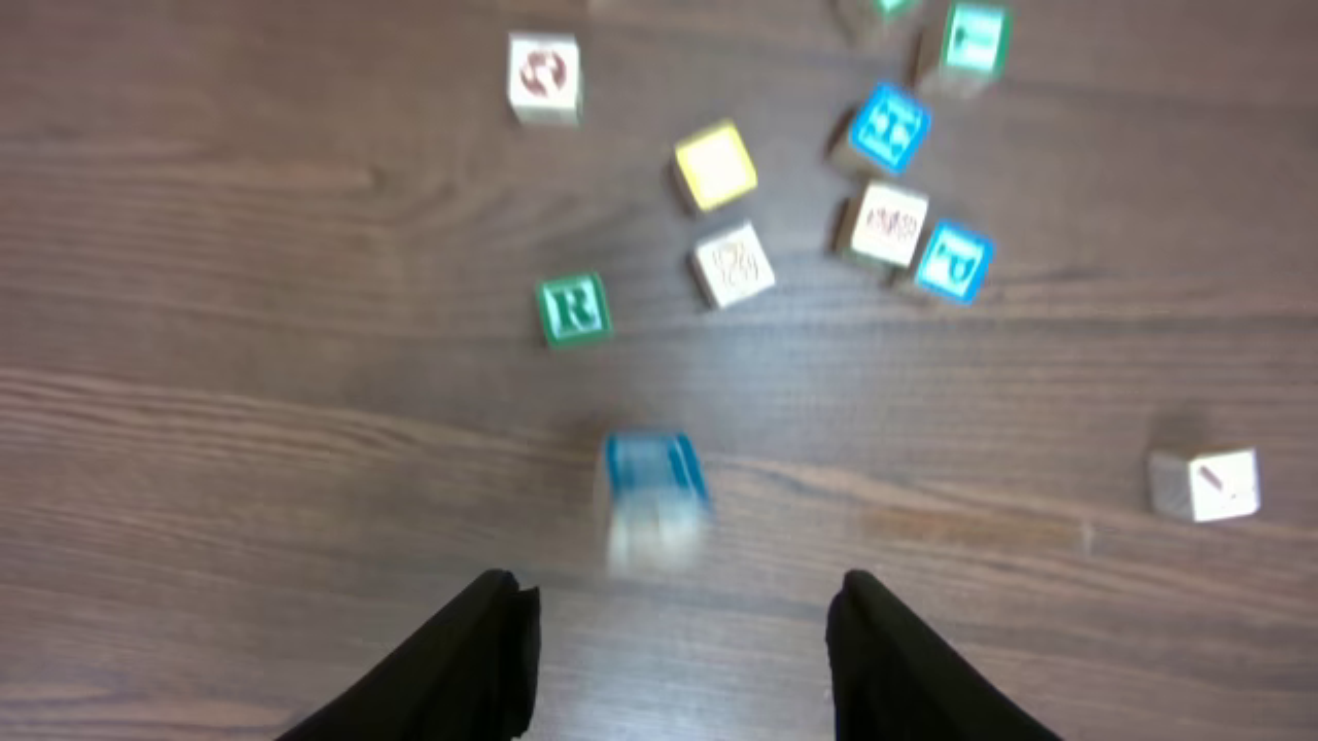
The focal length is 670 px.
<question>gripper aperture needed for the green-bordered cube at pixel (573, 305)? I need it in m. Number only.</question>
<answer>0.029</answer>
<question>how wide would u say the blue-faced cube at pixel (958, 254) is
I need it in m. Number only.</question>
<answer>0.029</answer>
